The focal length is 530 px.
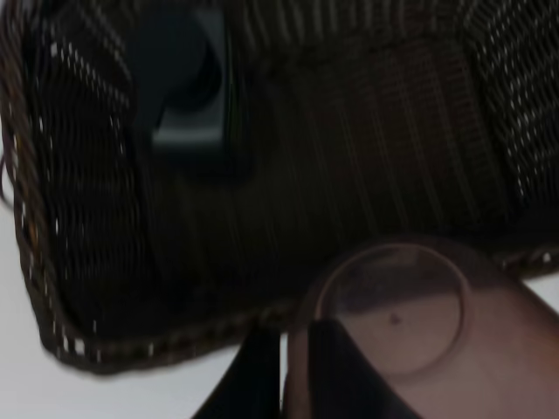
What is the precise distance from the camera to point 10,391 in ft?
1.074

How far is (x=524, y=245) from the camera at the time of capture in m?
0.240

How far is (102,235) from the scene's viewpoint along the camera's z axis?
0.291 meters

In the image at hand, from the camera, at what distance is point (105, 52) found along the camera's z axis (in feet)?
1.020

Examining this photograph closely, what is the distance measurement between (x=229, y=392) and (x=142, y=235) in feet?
0.828

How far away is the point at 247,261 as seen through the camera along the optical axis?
0.328 metres

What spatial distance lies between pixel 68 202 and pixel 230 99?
0.332 ft

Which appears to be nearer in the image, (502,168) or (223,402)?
(223,402)

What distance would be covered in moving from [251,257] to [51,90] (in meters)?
0.145

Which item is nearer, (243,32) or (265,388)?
(265,388)

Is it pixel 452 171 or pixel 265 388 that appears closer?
pixel 265 388

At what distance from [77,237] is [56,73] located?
8.9 cm

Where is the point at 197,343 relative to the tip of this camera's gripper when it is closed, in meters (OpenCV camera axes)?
(-0.041, 0.026, 0.105)

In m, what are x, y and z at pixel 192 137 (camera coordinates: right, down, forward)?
(-0.039, -0.032, 0.228)

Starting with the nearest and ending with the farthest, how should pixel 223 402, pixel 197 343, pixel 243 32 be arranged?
pixel 223 402, pixel 197 343, pixel 243 32

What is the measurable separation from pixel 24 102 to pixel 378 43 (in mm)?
208

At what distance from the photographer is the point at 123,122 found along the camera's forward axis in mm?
336

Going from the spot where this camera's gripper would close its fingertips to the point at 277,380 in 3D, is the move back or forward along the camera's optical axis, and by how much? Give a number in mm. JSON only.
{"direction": "back", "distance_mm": 23}

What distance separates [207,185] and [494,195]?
17.7 cm

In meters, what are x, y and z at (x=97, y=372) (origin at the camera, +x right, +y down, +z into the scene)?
(-0.081, 0.069, 0.231)

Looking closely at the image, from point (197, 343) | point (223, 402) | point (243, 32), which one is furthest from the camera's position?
point (243, 32)

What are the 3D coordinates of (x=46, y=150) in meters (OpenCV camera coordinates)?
(-0.118, -0.031, 0.265)

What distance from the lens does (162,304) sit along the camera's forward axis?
306 mm

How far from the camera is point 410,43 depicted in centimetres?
33.7

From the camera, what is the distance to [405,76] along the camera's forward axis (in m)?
0.335

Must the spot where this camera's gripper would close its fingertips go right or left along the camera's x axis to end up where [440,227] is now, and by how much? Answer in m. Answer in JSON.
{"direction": "right", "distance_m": 0.092}

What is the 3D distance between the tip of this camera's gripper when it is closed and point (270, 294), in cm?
15.1
